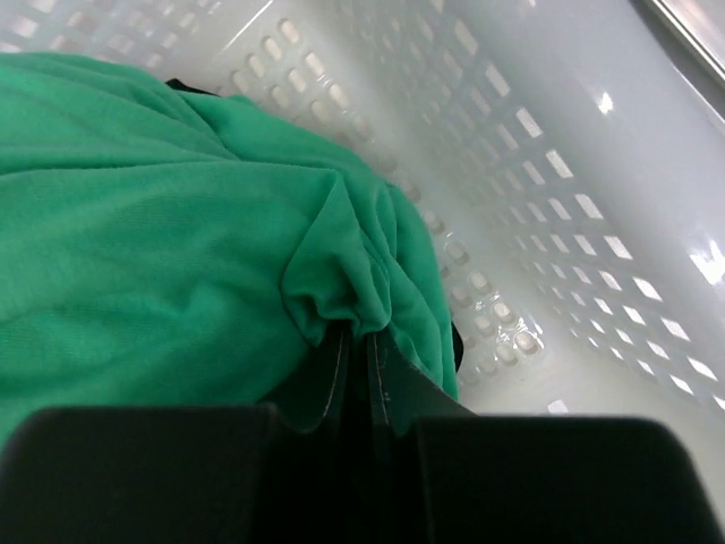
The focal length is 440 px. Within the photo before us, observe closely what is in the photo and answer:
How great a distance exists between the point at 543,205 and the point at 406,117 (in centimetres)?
7.5

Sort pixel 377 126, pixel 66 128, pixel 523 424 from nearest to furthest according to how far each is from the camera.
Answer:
pixel 523 424, pixel 66 128, pixel 377 126

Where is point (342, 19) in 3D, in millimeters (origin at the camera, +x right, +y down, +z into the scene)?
(-8, -92, 157)

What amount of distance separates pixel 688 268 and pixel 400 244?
3.25 inches

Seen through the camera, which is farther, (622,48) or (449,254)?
(449,254)

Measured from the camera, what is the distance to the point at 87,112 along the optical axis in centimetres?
11.9

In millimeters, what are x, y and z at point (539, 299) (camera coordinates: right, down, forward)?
(70, 9, 176)

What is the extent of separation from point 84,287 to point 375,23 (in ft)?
0.351

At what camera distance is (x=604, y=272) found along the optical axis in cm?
10.7

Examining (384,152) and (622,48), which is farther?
(384,152)

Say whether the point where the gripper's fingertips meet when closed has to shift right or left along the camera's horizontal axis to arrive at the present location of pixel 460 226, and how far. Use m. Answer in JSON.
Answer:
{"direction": "right", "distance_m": 0.041}

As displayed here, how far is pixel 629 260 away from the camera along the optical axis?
91 mm

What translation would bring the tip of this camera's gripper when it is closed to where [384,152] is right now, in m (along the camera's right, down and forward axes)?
(0.010, -0.069, 0.030)

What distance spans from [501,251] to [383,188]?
6.1cm

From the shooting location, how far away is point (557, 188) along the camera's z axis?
3.90 inches

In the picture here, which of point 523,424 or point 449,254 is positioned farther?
point 449,254

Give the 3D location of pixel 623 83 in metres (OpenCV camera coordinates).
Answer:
(0.042, -0.031, 0.071)

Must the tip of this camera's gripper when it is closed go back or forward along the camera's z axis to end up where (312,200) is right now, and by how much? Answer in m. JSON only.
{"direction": "back", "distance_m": 0.020}

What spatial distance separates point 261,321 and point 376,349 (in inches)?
1.35

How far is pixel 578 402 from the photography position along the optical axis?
18.9cm

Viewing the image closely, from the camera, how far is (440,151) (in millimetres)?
158

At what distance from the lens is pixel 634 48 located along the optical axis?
0.227ft

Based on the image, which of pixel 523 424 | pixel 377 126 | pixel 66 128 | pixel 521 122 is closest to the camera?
pixel 523 424

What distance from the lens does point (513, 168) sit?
113mm

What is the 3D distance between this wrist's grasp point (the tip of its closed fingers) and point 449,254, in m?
0.057

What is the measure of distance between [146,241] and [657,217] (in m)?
0.112

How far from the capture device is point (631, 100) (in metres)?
0.071
